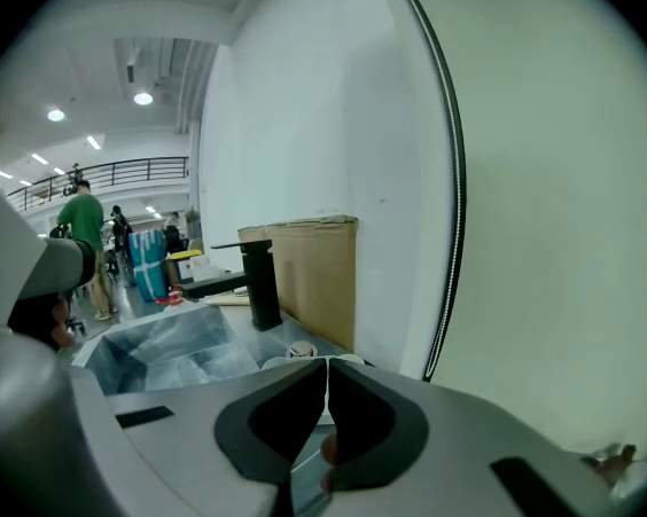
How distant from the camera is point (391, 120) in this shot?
0.180 meters

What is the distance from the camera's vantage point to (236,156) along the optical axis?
70.2cm

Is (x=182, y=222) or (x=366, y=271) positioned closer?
(x=366, y=271)

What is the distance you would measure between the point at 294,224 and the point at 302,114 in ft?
0.885

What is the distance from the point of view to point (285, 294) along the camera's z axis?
1.412 feet

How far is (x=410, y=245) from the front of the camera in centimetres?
19.3

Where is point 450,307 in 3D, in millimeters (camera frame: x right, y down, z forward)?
(282, 106, 321)

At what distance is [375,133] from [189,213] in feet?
17.454

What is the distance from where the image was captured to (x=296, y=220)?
1.152ft

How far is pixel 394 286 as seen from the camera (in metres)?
0.215

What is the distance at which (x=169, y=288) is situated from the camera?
1966 mm

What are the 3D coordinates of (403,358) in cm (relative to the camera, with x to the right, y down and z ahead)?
(11.7, 14.6, 21.6)

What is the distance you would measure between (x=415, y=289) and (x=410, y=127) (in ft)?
0.648

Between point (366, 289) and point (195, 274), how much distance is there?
4.087 feet

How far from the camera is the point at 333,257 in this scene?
278 mm

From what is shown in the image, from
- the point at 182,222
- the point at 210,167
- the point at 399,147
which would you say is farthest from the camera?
the point at 182,222

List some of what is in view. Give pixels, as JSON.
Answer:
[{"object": "dish", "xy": [351, 359]}]

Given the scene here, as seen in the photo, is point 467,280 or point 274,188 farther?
point 274,188
